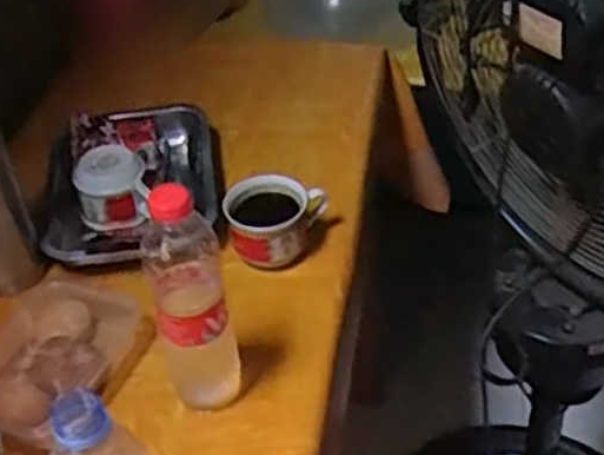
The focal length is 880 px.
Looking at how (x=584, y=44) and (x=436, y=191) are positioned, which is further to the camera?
(x=436, y=191)

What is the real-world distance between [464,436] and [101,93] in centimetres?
85.8

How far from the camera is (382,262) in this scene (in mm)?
1572

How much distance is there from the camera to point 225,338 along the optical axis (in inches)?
31.70

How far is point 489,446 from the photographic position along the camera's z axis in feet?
5.067

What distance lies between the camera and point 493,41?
0.897 m

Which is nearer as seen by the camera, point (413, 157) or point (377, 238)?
point (413, 157)

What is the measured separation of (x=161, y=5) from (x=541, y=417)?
33.73 inches

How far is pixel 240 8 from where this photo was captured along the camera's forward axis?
1.644m

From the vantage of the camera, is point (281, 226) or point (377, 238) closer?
point (281, 226)

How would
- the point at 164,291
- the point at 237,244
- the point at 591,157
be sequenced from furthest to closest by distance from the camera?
the point at 237,244 → the point at 591,157 → the point at 164,291

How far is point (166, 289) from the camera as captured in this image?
74.2 centimetres

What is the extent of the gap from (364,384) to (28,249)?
0.857 m

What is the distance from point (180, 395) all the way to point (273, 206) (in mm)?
250

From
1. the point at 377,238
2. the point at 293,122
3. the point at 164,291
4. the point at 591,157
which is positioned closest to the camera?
the point at 164,291

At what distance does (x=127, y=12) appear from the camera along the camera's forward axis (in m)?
1.395

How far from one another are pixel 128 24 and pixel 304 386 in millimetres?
807

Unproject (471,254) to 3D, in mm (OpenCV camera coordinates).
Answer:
(293, 46, 1533)

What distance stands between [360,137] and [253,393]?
17.71 inches

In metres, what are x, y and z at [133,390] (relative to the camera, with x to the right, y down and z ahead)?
(-0.160, 0.155, 0.834)

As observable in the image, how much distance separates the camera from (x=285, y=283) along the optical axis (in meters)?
0.925

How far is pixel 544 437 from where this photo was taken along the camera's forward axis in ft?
4.157

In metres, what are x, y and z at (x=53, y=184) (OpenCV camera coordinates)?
(-0.299, -0.052, 1.060)
